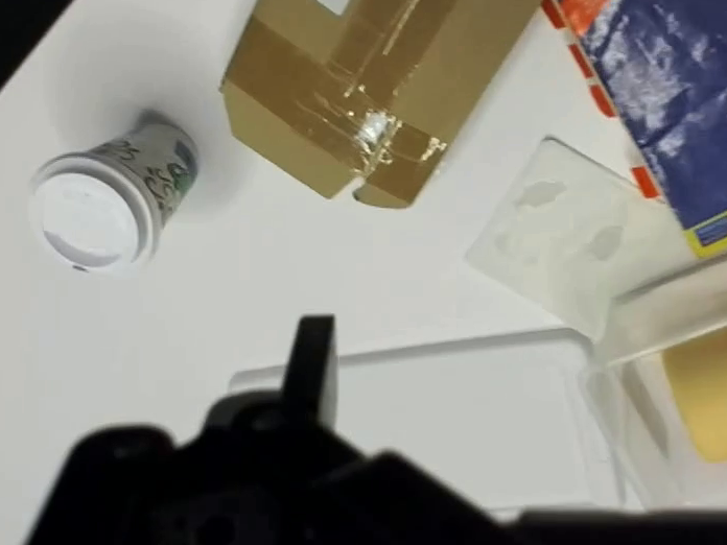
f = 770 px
Estimate the distance from the camera to point (30, 152). In millimeters, please.
Answer: Roughly 668 mm from the viewpoint.
Tell me the distance between the camera and point (391, 371). In millimeters, please.
Answer: Roughly 690 mm from the viewpoint.
Please report the distance between the lens and point (661, 253). In millimeters, please.
Answer: It's roughly 583 mm from the lens.
Is the distance from the camera to point (540, 466) smaller than the distance from the camera to point (703, 76)? Return a boolean.
Answer: False
Work out how far point (663, 90) is from the camera's viewpoint. In millimeters, please.
Answer: It's 486 mm away.
How far does the camera sit from point (258, 488) (millimeters)?
Answer: Looks like 109 mm.
